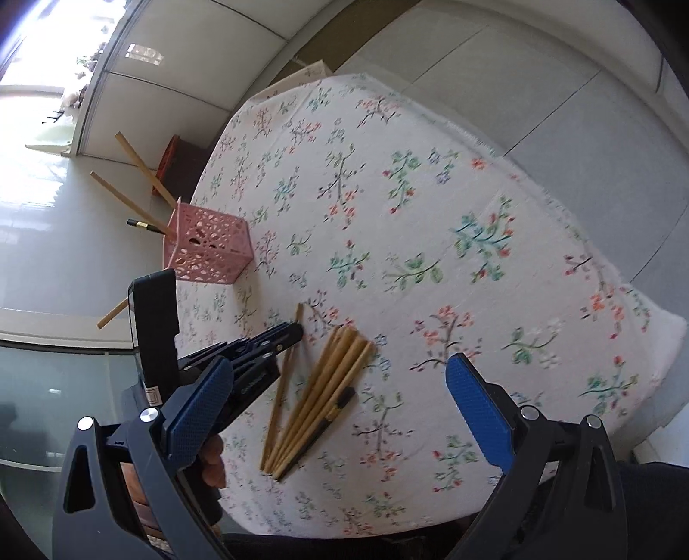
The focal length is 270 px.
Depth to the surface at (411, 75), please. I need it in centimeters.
47.4 cm
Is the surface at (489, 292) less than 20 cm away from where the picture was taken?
Yes
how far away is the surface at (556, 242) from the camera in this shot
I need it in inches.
4.7 in
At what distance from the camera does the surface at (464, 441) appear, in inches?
5.7 in
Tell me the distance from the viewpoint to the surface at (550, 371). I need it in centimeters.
11.5 cm
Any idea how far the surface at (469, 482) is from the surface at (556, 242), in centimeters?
17.1 cm
